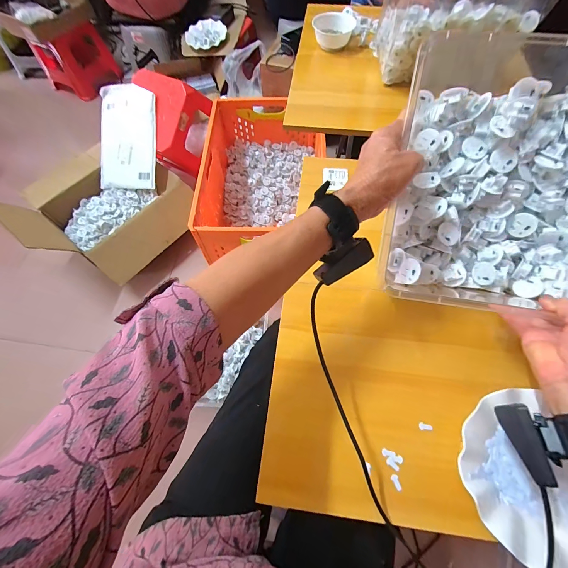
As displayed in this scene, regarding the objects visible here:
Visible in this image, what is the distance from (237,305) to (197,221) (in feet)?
2.115

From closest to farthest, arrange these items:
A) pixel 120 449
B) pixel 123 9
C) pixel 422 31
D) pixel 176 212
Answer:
1. pixel 120 449
2. pixel 422 31
3. pixel 176 212
4. pixel 123 9

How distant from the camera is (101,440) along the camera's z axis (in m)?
0.149

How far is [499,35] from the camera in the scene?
0.551 m

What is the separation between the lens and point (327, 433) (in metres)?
0.371

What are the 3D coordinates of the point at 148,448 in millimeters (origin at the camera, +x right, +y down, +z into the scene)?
(-82, 100, 169)

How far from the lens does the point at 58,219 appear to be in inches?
38.93

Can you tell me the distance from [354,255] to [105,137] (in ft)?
3.692

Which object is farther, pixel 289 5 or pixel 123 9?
pixel 289 5

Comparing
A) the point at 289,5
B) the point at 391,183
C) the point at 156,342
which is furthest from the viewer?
the point at 289,5

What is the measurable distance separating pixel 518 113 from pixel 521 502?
1.497 ft

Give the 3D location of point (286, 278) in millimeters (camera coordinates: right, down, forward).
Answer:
(2, -5, 267)

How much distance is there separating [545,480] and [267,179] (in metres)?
1.113

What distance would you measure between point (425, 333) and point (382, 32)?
0.703 metres

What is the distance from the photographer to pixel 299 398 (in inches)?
15.29

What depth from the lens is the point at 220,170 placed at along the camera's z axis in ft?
3.449

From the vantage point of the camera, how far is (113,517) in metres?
0.143

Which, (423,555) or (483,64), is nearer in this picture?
(483,64)

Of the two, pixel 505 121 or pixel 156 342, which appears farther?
pixel 505 121

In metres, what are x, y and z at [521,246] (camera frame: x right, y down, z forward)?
(0.338, -0.053, 0.396)

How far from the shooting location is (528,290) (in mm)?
394

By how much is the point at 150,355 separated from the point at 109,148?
111.4cm

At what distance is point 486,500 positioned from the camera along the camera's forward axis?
0.317 meters
